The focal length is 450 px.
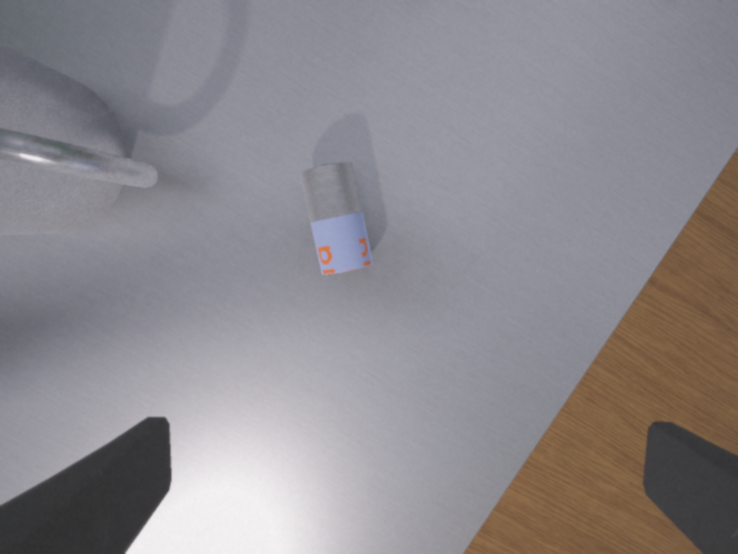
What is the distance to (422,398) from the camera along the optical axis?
9.71 inches

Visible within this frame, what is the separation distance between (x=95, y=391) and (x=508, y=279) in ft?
0.752

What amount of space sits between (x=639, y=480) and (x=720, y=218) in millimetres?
613

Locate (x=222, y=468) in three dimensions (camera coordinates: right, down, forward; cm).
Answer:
(-8.1, 10.5, 24.9)

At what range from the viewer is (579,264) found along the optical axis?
239 mm

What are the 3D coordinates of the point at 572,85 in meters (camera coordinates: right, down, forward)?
(0.103, -0.097, 0.229)

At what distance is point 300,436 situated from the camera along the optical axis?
0.814ft

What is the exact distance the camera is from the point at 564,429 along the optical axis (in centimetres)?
102.2

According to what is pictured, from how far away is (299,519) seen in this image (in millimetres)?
254

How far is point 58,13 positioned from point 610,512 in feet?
4.203

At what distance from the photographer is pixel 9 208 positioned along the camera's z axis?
6.66 inches

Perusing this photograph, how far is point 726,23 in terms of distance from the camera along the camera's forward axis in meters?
0.226

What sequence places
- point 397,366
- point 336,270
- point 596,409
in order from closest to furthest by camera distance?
point 336,270, point 397,366, point 596,409

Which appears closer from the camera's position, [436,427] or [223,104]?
[223,104]

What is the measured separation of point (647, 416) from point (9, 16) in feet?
3.992

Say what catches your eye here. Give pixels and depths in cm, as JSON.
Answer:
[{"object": "battery", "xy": [336, 218], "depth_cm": 20.9}]

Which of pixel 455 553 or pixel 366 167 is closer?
pixel 366 167

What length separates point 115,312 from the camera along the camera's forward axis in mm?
238
